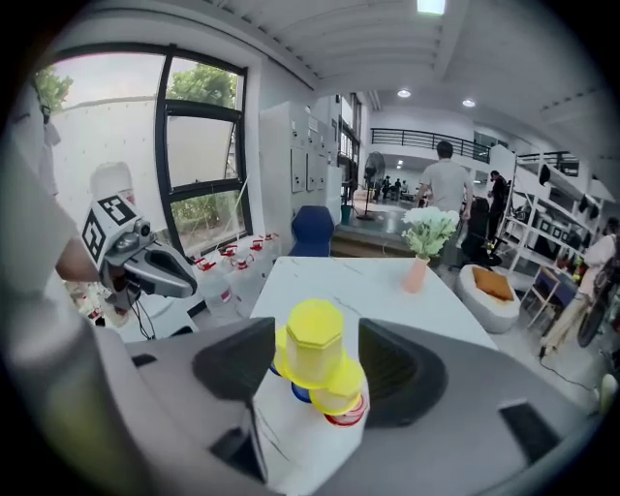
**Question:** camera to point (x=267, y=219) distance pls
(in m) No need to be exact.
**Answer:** roughly 1.69 metres

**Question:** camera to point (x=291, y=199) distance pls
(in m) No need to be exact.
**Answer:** roughly 1.45 metres

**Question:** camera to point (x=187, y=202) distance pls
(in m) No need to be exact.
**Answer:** roughly 1.19 metres

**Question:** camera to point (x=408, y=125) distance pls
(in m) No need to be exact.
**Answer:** roughly 4.23 metres

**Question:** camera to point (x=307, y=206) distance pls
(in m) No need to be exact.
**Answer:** roughly 1.52 metres

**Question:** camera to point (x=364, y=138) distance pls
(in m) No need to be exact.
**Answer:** roughly 5.01 metres

